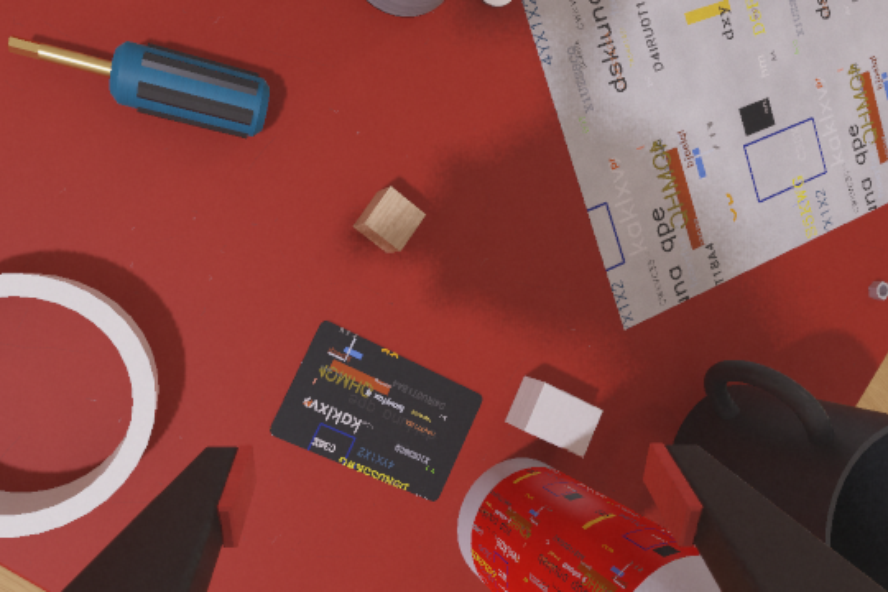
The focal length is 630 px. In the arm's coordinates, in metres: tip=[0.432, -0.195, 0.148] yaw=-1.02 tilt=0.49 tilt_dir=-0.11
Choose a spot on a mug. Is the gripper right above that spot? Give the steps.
Mug: pixel (816, 464)
Where the gripper would land: (300, 353)
Gap right in the image ≈ 0.202 m
Gap up in the image ≈ -0.046 m
Image right, in the arm's axes = (cos(yaw), sin(yaw)) = (cos(-1.02), sin(-1.02)) = (0.523, -0.852)
Image up, in the arm's axes = (-sin(yaw), cos(yaw)) = (0.852, 0.523)
Move = gap right × image right + gap up × image up = 0.202 × (0.523, -0.852) + (-0.046) × (0.852, 0.523) = (0.066, -0.196) m
Target = tip + move = (0.432, -0.195) + (0.066, -0.196) = (0.498, -0.391) m
Distance to move = √(0.066² + (-0.196)²) = 0.207 m
Lined up (within 0.02 m)? 0.207 ≥ 0.02, so no
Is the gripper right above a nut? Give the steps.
Nut: pixel (878, 290)
Where the gripper would land: (300, 353)
Gap right in the image ≈ 0.336 m
Gap up in the image ≈ 0.023 m
Image right, in the arm's axes = (cos(yaw), sin(yaw)) = (cos(-1.02), sin(-1.02)) = (0.523, -0.852)
Image up, in the arm's axes = (-sin(yaw), cos(yaw)) = (0.852, 0.523)
Move = gap right × image right + gap up × image up = 0.336 × (0.523, -0.852) + 0.023 × (0.852, 0.523) = (0.195, -0.274) m
Target = tip + move = (0.432, -0.195) + (0.195, -0.274) = (0.627, -0.469) m
Distance to move = √(0.195² + (-0.274)²) = 0.336 m
Lined up (within 0.02 m)? 0.336 ≥ 0.02, so no
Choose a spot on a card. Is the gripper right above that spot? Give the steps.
Card: pixel (375, 411)
Where the gripper would land: (300, 353)
Gap right in the image ≈ 0.034 m
Gap up in the image ≈ -0.028 m
Image right, in the arm's axes = (cos(yaw), sin(yaw)) = (cos(-1.02), sin(-1.02)) = (0.523, -0.852)
Image up, in the arm's axes = (-sin(yaw), cos(yaw)) = (0.852, 0.523)
Move = gap right × image right + gap up × image up = 0.034 × (0.523, -0.852) + (-0.028) × (0.852, 0.523) = (-0.006, -0.044) m
Target = tip + move = (0.432, -0.195) + (-0.006, -0.044) = (0.426, -0.239) m
Distance to move = √((-0.006)² + (-0.044)²) = 0.044 m
Lined up (within 0.02 m)? 0.044 ≥ 0.02, so no
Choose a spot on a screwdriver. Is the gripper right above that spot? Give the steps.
Screwdriver: pixel (170, 84)
Where the gripper would land: (300, 353)
Gap right in the image ≈ -0.051 m
Gap up in the image ≈ 0.103 m
Image right, in the arm's axes = (cos(yaw), sin(yaw)) = (cos(-1.02), sin(-1.02)) = (0.523, -0.852)
Image up, in the arm's axes = (-sin(yaw), cos(yaw)) = (0.852, 0.523)
Move = gap right × image right + gap up × image up = -0.051 × (0.523, -0.852) + 0.103 × (0.852, 0.523) = (0.061, 0.097) m
Target = tip + move = (0.432, -0.195) + (0.061, 0.097) = (0.493, -0.098) m
Distance to move = √(0.061² + 0.097²) = 0.115 m
Lined up (within 0.02 m)? 0.115 ≥ 0.02, so no
